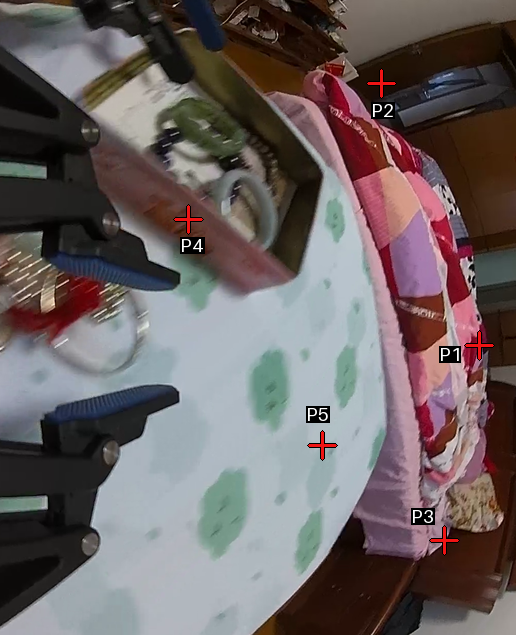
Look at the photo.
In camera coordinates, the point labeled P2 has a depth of 271.4 cm.
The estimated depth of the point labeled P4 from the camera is 18.8 cm.
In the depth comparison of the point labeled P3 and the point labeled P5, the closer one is the point labeled P5.
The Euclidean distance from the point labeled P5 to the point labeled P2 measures 400.8 cm.
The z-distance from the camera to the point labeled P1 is 116.7 cm.
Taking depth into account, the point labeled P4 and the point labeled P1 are 144.3 cm apart.
